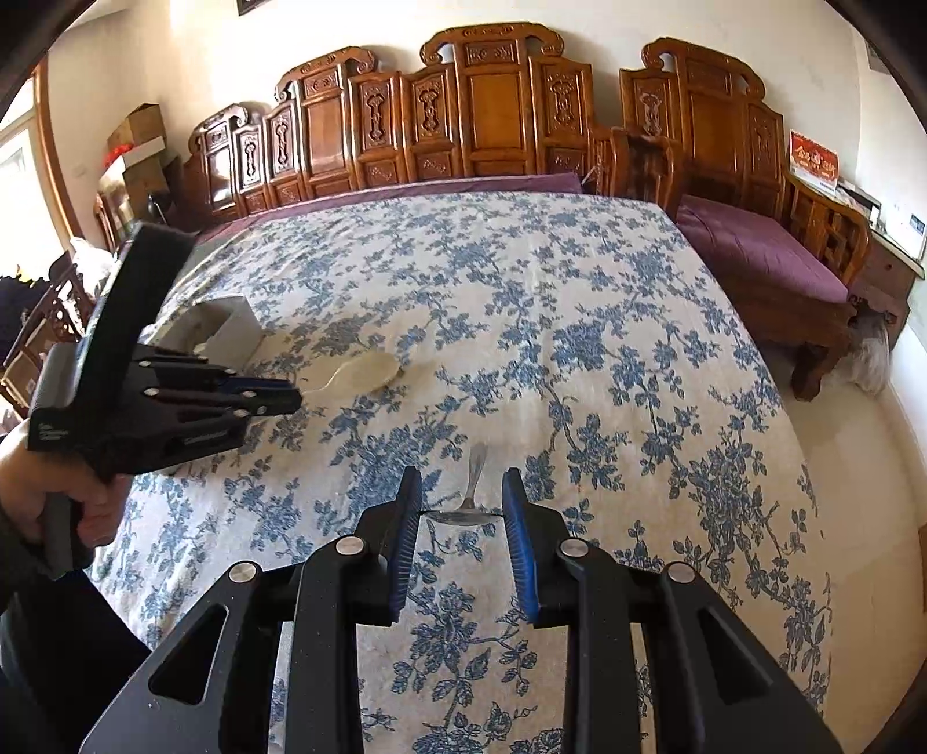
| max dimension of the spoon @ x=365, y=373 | 8 cm |
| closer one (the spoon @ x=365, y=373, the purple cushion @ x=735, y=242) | The spoon |
